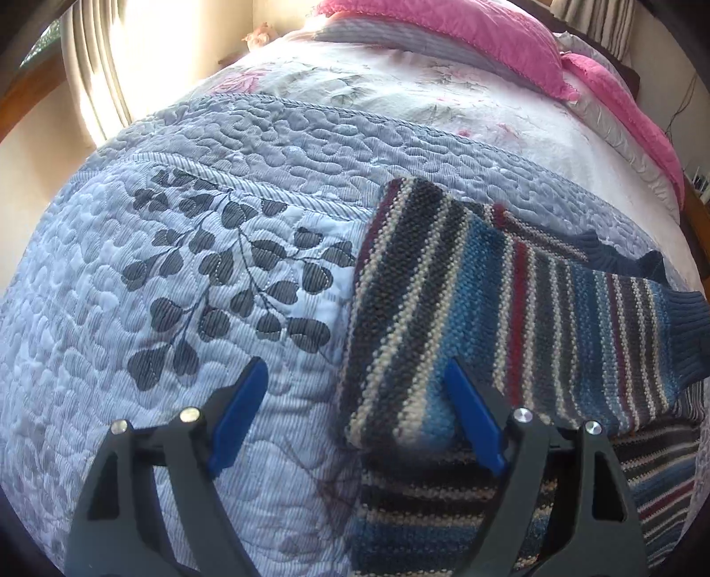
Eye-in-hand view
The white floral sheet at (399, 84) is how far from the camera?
0.322m

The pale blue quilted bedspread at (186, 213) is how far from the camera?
0.169m

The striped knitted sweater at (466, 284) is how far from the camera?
0.158m

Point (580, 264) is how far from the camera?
0.194m

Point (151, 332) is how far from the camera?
0.128m

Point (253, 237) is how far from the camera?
0.174m

